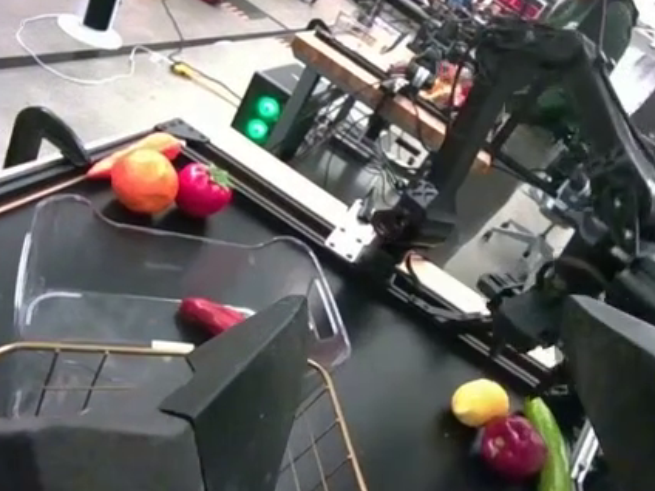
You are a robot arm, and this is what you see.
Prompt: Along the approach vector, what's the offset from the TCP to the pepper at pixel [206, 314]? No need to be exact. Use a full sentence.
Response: Counting only the direction the gripper points, the pepper at pixel [206, 314] is ahead of the jaw tips by 35 cm.

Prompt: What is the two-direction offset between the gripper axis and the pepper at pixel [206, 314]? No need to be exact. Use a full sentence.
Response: Aligning the claw with the pepper at pixel [206, 314] in the gripper frame takes 20 cm left and 19 cm down.

